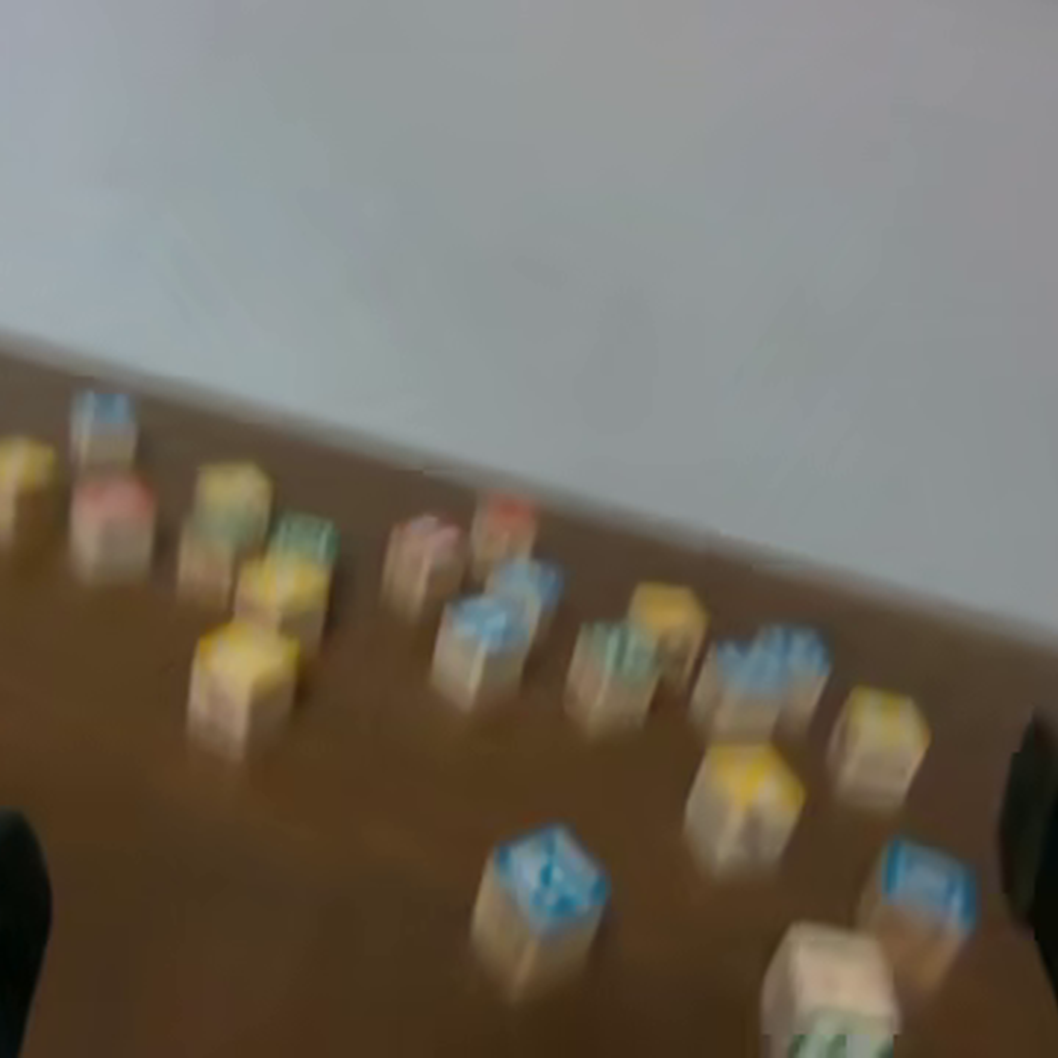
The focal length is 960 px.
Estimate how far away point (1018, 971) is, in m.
0.352
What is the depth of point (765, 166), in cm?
53.4
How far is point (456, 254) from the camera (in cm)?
59.0
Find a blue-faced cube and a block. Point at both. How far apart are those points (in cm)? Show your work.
Blue-faced cube: pixel (918, 909), depth ≈ 32.5 cm
Block: pixel (539, 906), depth ≈ 28.8 cm
Difference in the image plane ≈ 13.2 cm
Depth difference = 32.5 - 28.8 = 3.7 cm
Distance = √(difference in the image plane² + depth difference²) = √(13.2² + 3.7²) = 13.7 cm
